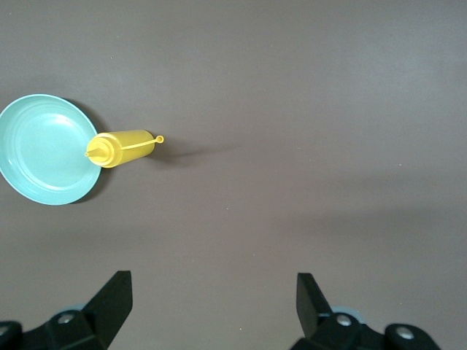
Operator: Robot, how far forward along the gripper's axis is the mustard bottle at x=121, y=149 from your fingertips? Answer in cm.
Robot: To be level with the mustard bottle at x=121, y=149, the gripper must still advance 23.1 centimetres.
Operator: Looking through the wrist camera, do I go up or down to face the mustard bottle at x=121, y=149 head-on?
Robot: To point straight at the mustard bottle at x=121, y=149, the robot's hand shifts in its camera picture up.
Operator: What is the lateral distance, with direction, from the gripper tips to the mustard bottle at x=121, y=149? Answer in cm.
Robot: The lateral move that lines the hand up with the mustard bottle at x=121, y=149 is 14.3 centimetres left.
